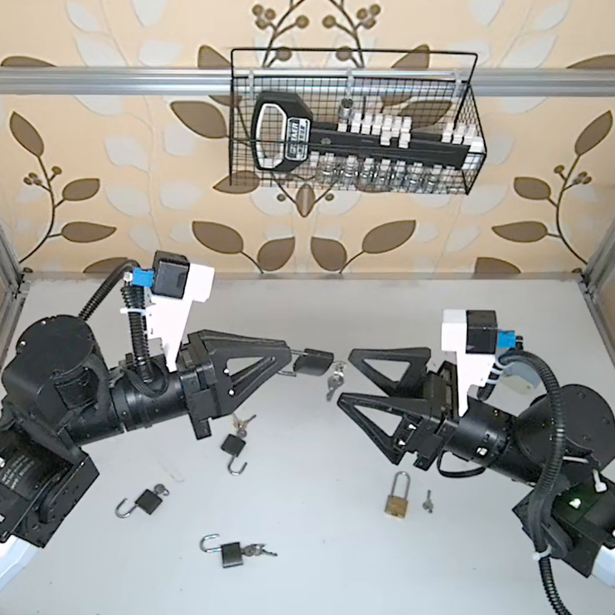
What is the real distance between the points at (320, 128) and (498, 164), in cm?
39.7
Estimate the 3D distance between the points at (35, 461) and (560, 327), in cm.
101.7
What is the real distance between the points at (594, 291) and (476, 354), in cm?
90.1
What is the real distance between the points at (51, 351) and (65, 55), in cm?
67.3
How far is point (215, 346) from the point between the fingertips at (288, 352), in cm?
7.2
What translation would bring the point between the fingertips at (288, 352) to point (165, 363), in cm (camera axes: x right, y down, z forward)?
-10.2, 0.8, -5.1
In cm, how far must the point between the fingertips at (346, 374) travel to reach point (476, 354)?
12.3
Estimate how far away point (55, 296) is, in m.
1.23
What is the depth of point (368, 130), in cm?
84.0
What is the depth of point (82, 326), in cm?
45.2
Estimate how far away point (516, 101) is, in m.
0.98
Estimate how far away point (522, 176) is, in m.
1.09
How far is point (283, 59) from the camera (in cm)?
92.8
